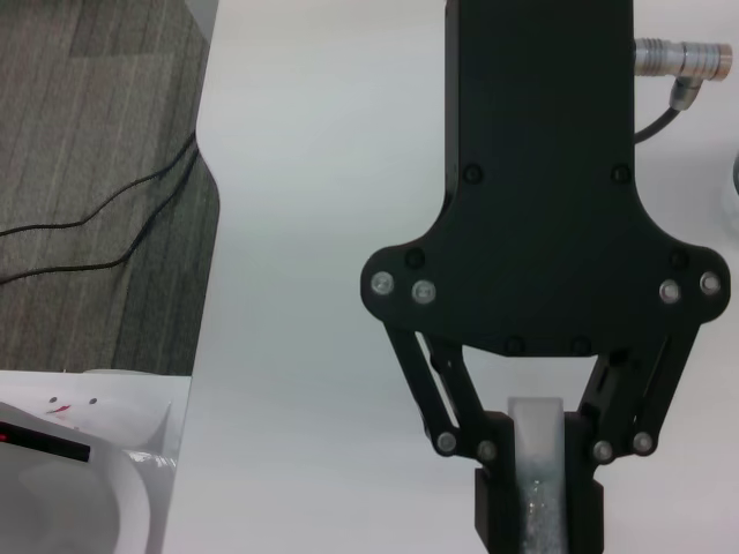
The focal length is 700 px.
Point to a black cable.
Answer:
(121, 261)

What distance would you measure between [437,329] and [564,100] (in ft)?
0.199

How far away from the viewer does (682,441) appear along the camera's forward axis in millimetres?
326

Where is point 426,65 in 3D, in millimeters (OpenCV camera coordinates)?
(30, -131, 430)

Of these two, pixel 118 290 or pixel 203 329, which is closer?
pixel 203 329

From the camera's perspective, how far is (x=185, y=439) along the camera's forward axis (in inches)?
14.41

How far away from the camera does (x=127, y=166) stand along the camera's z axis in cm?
153.3

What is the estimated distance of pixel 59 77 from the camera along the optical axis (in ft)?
5.465

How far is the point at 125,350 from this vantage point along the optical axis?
1.371 metres

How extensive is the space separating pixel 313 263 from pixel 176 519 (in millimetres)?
149

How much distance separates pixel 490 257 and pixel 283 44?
33.5cm

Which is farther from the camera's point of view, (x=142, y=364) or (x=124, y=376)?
(x=142, y=364)

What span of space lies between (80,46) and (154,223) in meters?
0.552

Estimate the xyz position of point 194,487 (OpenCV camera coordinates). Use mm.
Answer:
(-92, 105, 354)

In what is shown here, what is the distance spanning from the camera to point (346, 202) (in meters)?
0.402

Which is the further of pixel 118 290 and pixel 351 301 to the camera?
pixel 118 290

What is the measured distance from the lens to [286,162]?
41.8cm

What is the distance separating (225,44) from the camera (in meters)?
0.459
